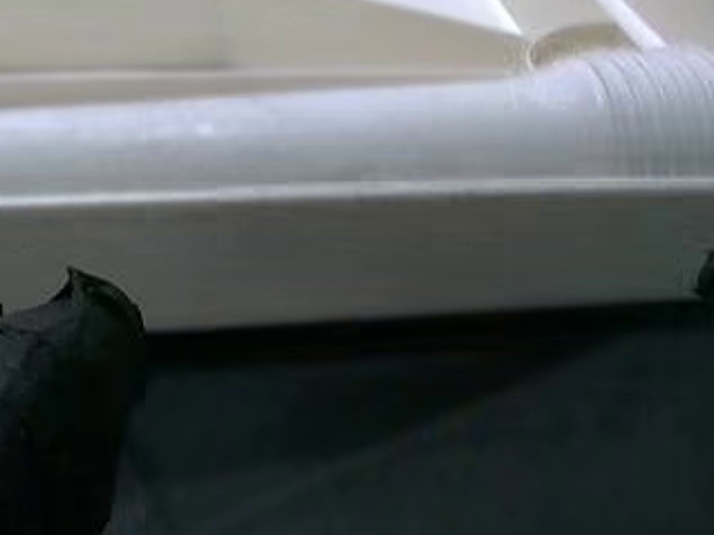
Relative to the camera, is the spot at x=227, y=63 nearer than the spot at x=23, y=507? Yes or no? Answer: No.
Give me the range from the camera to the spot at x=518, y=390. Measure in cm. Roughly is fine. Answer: 19
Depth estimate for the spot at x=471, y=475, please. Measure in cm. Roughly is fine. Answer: 17
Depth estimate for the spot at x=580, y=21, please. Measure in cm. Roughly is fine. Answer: 28
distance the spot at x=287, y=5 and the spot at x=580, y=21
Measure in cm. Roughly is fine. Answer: 9
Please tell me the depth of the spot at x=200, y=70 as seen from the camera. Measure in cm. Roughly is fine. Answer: 27
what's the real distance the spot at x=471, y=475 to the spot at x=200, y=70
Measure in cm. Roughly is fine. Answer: 16
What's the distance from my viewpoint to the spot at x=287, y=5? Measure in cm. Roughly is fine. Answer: 26
